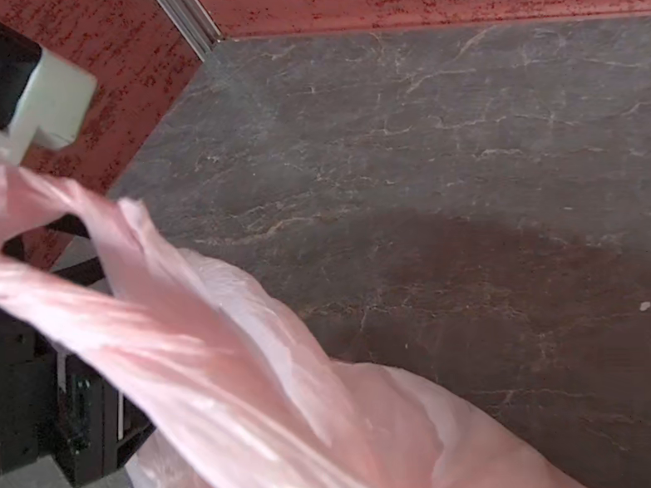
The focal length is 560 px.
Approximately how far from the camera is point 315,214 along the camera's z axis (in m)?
0.55

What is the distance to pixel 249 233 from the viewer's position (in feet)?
1.93

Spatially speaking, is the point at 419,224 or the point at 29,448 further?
the point at 419,224

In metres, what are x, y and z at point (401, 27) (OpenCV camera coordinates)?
(0.095, -0.238, 0.667)

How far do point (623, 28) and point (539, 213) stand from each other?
0.20 metres

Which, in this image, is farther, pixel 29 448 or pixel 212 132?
pixel 212 132

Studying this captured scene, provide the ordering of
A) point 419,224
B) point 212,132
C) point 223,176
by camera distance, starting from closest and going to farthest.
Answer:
1. point 419,224
2. point 223,176
3. point 212,132

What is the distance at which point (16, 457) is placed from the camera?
0.718 ft

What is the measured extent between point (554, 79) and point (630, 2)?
0.364ft

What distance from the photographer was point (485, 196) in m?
0.46

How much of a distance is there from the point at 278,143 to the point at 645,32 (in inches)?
15.24

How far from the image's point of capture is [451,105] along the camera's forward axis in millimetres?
546

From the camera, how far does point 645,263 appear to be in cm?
35.7

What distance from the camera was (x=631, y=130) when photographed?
1.387ft

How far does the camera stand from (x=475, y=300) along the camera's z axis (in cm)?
41.0

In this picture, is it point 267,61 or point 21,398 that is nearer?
point 21,398

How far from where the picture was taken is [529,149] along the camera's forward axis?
466 mm

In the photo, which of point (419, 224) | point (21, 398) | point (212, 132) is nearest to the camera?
point (21, 398)

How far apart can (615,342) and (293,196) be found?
0.35 meters

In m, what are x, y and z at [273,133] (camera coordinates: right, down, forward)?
(-0.054, -0.118, 0.667)

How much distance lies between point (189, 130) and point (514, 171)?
0.46 meters

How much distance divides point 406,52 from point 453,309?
0.33 metres

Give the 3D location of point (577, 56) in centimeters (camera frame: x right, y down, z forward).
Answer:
(23.6, -16.4, 49.9)
